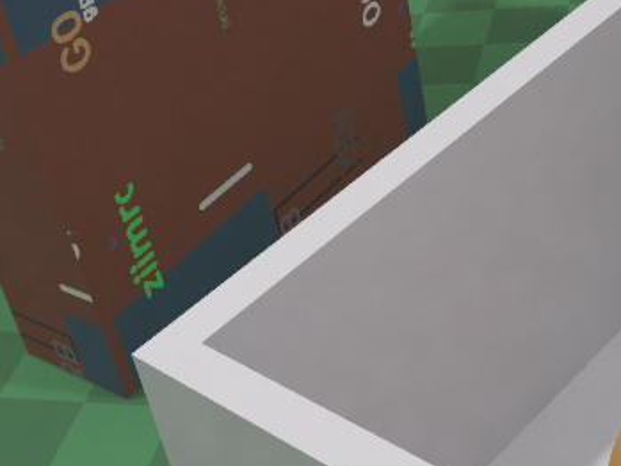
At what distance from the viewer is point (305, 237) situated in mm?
316

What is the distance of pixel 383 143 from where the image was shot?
1.817 feet

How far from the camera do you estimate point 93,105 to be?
1.359ft

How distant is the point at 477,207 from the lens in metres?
0.357

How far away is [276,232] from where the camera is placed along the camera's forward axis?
1.670 ft

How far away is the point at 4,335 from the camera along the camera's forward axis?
508mm

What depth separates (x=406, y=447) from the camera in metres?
0.366

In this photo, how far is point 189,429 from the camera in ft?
0.958

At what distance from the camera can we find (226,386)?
0.277 m
